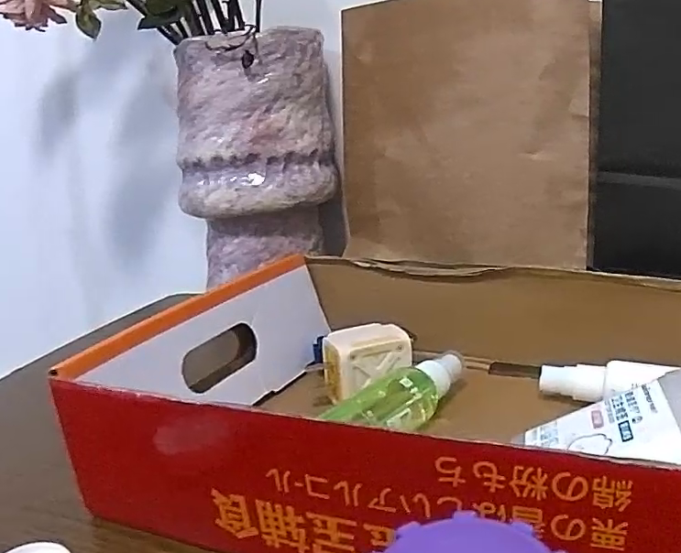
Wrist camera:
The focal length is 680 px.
Does the plastic pouch at (652, 420) fall at a range of less than 400 mm from the camera? Reply YES or NO.
YES.
Which of the red cardboard box at (377, 484) and the green bottle at (400, 388) is at the front, depth-wise?
Going with the red cardboard box.
what is distance of the spot at (214, 360) to the camera
Around 373 mm.
Judging by depth only, is the spot at (347, 40) nearer to the viewer than the spot at (536, 132)? Reply YES or NO.
NO.
How far does the mottled vase at (258, 146) lie from the point of view of this shot?
Maybe 520 mm.
How much more distant from the viewpoint is the spot at (151, 64) than the brown paper bag at (468, 136)?
The spot at (151, 64) is farther by 205 mm.
Of the spot at (348, 502) and the spot at (612, 163), which one is farther from the camera?
I think the spot at (612, 163).
